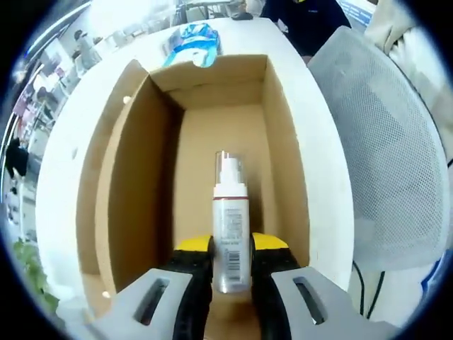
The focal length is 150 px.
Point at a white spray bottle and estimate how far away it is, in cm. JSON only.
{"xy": [230, 231], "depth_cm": 10.2}
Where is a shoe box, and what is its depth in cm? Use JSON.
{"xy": [141, 177], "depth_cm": 14.3}
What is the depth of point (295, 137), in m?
0.10
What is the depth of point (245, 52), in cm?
28.2
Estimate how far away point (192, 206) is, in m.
0.17
